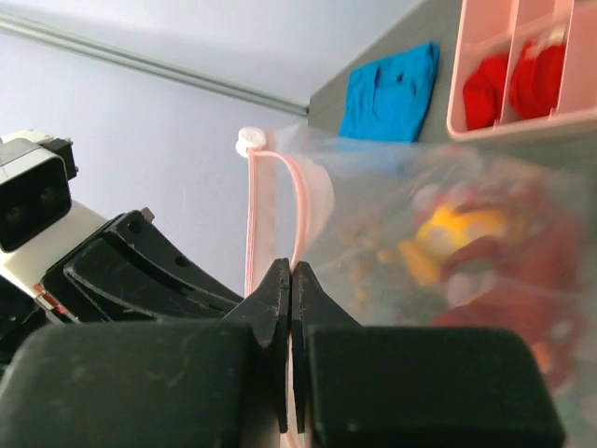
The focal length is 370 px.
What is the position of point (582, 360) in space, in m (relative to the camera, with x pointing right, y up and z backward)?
(0.276, -0.134, -0.353)

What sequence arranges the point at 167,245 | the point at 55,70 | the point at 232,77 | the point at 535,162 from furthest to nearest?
1. the point at 232,77
2. the point at 55,70
3. the point at 535,162
4. the point at 167,245

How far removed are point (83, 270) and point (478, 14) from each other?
0.518 metres

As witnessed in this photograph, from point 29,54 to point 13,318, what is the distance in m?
0.811

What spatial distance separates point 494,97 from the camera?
0.421m

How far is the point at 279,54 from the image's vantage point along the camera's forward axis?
83.3 centimetres

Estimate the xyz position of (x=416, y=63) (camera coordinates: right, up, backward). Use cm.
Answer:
(19.4, 26.7, -60.3)

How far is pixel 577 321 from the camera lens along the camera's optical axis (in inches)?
14.25

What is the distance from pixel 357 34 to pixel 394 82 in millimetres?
170

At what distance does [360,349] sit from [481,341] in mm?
12

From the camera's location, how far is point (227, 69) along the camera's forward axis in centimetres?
90.9

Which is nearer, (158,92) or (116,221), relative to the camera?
(116,221)

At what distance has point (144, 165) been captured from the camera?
86.7 centimetres

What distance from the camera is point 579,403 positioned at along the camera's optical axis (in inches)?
13.54

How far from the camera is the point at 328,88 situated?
0.924 metres

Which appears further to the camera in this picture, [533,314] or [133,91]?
[133,91]

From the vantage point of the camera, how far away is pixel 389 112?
0.662 m
